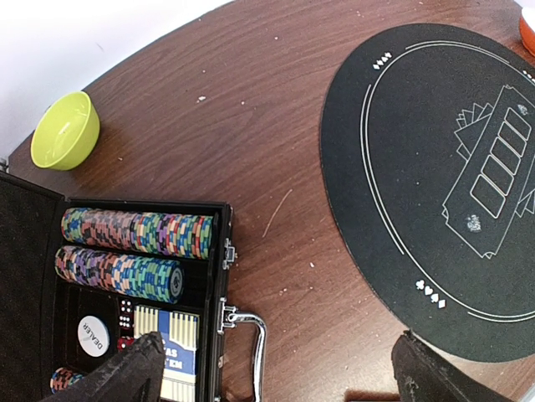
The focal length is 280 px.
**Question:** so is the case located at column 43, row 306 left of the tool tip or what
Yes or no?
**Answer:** Yes

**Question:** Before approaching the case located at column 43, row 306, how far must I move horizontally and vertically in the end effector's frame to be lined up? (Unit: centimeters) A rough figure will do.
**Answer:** Left 26 centimetres; down 11 centimetres

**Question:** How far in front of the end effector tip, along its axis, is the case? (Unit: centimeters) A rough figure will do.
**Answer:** 10 centimetres

